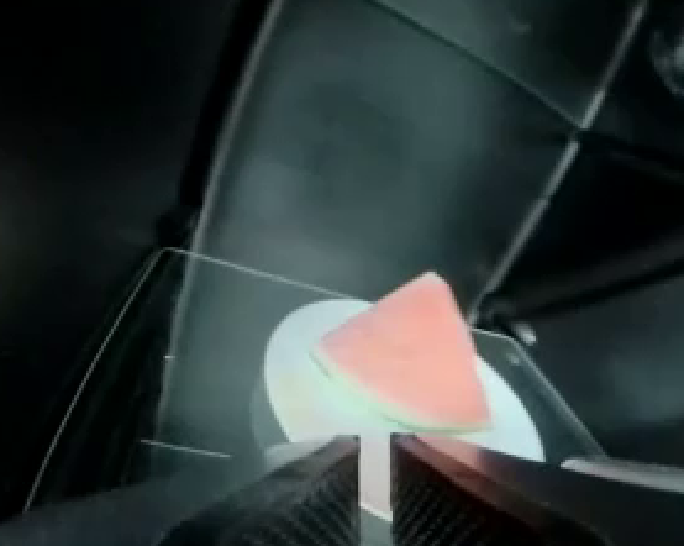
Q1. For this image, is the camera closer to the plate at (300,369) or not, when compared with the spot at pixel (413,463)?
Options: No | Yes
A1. No

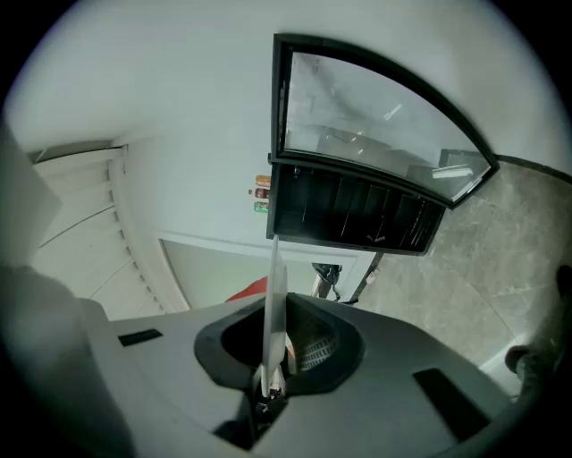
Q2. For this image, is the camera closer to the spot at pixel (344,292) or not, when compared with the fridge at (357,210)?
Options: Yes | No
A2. No

